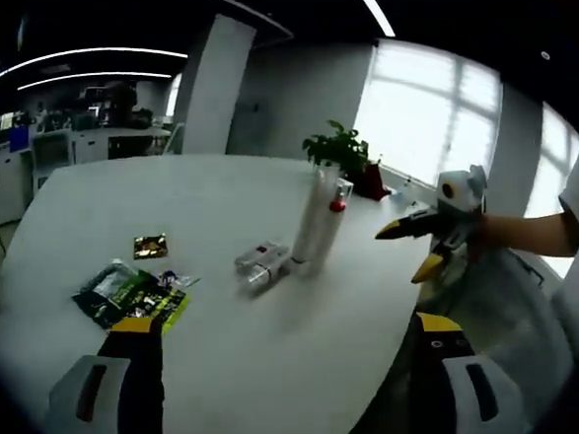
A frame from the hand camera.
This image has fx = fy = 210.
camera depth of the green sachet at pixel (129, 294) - 21 centimetres
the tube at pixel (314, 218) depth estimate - 30 centimetres
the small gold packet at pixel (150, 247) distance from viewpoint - 31 centimetres
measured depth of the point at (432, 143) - 191 centimetres
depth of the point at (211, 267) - 32 centimetres
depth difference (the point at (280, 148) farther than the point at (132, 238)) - 285 centimetres
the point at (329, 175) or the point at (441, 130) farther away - The point at (441, 130)
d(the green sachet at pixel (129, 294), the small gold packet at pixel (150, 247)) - 12 centimetres
